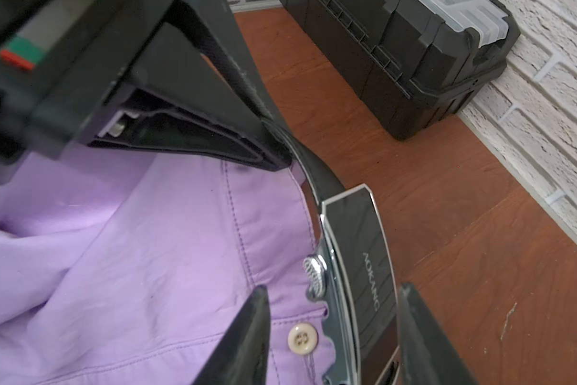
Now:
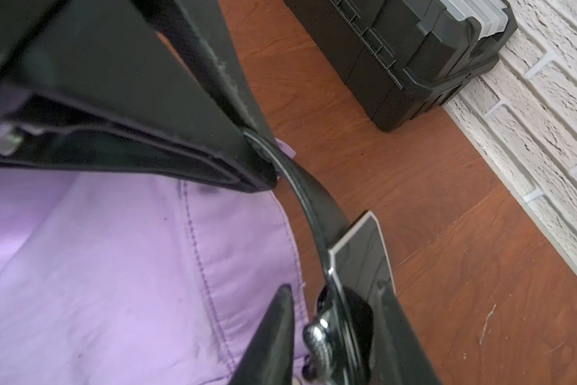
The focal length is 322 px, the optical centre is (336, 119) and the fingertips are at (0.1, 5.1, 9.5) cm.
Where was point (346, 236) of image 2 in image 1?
[338, 195]
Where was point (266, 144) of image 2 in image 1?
[279, 129]
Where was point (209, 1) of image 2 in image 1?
[234, 32]
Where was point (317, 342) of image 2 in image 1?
[313, 270]
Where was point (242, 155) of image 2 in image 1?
[261, 137]
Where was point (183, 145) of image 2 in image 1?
[219, 126]
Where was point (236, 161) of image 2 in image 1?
[257, 140]
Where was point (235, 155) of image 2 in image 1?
[255, 136]
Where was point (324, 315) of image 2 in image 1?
[319, 249]
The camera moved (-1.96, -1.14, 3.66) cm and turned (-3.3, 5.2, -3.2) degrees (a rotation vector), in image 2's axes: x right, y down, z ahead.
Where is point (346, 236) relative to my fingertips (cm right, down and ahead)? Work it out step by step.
In image 1: (338, 195)
Lens distortion: small
With the camera's turn undone = (338, 195) rotated by (3.3, -5.2, 3.2) degrees = (305, 175)
Parallax in y = 175 - 236 = -61 px
Pixels from centre = 175 - 119 = 56 px
Depth = (focal length * move down - pixels from centre * move ahead) / parallax = (322 * (-1.14) - 56 * 3.66) / (-61) = (-367.08 - 204.96) / (-61) = -572.04 / (-61) = 9.4 cm
Right of the camera ~ 0.3 cm
Down from the camera ~ 3.2 cm
From the fingertips = (right, down, depth) - fingertips = (0.3, 3.2, 9.4) - (0.1, 5.1, 9.5) = (0.2, -1.9, -0.1) cm
Between the fingers? maybe
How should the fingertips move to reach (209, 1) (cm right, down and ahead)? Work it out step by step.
In image 1: (234, 32)
Lens distortion: small, but non-square pixels can throw off triangulation
Depth ~ 8.1 cm
Right of the camera ~ -3.2 cm
Down from the camera ~ -2.8 cm
From the fingertips = (right, down, depth) - fingertips = (-3.2, -2.8, 8.1) - (0.1, 5.1, 9.5) = (-3.3, -7.9, -1.4) cm
Between the fingers? no
